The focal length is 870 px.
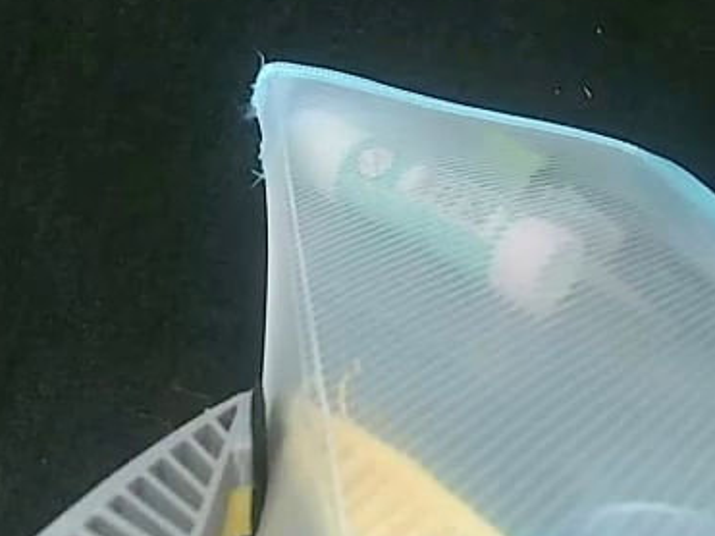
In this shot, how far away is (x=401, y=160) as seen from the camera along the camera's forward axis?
24.2cm

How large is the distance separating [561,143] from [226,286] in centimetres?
10.9

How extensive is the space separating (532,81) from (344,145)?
0.237 ft

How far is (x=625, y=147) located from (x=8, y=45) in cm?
18.9

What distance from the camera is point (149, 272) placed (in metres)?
0.264

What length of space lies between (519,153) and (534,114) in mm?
26

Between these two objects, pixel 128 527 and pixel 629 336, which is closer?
pixel 128 527

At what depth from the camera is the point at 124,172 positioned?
267mm

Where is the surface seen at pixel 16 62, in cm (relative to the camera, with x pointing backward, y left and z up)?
(-26.9, 10.3, 6.2)

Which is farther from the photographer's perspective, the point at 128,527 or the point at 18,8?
the point at 18,8

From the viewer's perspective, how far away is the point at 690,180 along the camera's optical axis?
10.54 inches

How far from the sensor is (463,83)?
0.275 metres

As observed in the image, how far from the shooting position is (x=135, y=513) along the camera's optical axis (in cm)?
11.1

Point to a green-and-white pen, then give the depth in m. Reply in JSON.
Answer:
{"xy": [424, 195], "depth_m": 0.238}

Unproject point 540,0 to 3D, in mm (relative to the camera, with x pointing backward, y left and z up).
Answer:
(-278, -58, 84)

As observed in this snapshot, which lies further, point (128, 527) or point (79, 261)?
point (79, 261)

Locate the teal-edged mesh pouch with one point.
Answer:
[532, 371]

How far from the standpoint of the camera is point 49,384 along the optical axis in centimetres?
25.9

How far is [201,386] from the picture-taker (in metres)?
0.262
